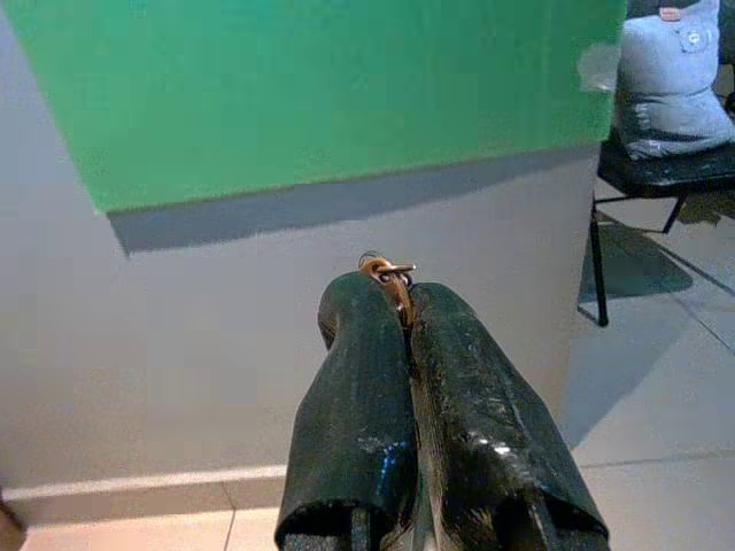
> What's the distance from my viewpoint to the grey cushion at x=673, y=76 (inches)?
39.6 inches
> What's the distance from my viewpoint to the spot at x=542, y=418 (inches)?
2.4 inches
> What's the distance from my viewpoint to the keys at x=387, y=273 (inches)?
4.0 inches
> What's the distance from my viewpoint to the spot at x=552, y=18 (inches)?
18.0 inches
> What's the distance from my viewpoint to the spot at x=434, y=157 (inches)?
20.6 inches
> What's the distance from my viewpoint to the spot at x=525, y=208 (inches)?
22.4 inches
